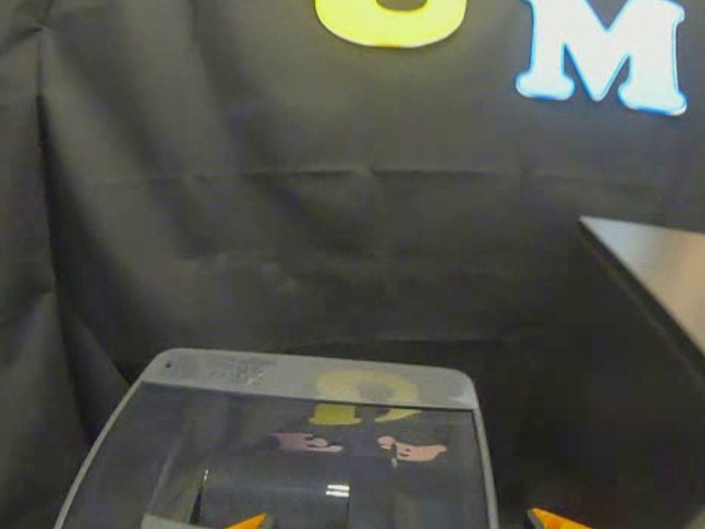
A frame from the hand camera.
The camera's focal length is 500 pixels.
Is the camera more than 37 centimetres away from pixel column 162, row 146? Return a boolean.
true
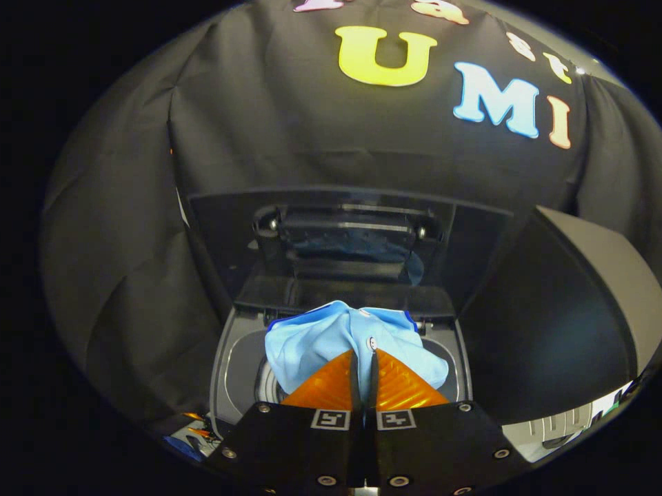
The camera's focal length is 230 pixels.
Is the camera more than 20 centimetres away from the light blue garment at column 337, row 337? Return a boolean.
false
